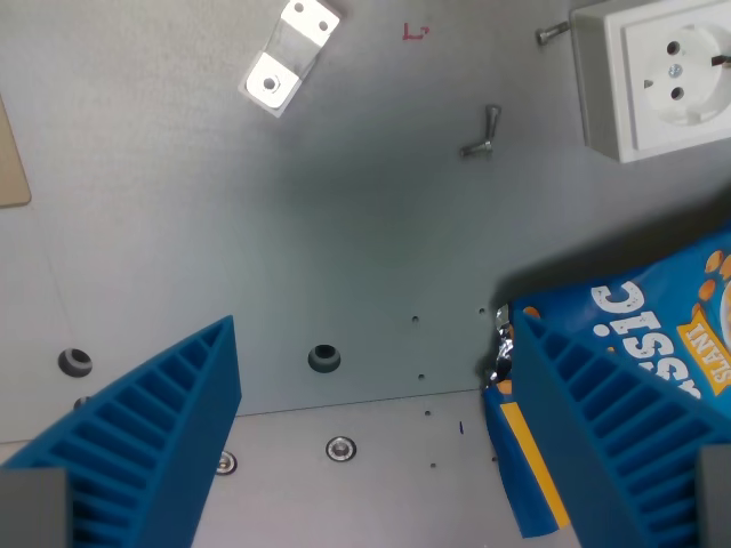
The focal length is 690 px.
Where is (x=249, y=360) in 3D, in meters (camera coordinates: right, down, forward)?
(-0.065, 0.039, 0.382)

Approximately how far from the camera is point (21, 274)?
36.0cm

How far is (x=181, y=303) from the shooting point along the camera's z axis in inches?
14.47

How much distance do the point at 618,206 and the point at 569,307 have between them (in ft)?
0.209

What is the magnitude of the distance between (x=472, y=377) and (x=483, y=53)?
17.2cm

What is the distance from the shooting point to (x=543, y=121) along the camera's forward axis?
33.2 centimetres

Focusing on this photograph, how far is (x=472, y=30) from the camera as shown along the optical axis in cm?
31.5

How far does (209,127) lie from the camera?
33.1 cm

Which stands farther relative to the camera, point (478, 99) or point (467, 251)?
point (467, 251)

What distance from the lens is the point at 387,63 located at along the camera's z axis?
32.0cm

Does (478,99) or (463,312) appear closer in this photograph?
(478,99)

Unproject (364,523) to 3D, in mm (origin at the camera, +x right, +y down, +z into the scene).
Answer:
(-1, 143, 425)

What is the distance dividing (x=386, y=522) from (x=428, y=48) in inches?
10.80

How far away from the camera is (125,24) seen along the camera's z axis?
0.312 meters

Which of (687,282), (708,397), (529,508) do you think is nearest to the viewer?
(687,282)

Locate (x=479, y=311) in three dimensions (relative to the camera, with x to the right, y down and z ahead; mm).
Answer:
(60, 11, 372)

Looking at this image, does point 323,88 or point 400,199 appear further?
point 400,199

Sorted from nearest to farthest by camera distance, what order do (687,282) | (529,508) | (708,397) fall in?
1. (687,282)
2. (708,397)
3. (529,508)

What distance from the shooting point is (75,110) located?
0.326m

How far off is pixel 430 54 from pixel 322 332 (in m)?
0.153

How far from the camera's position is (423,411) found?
39.5cm

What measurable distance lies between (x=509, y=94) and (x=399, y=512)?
0.821 ft
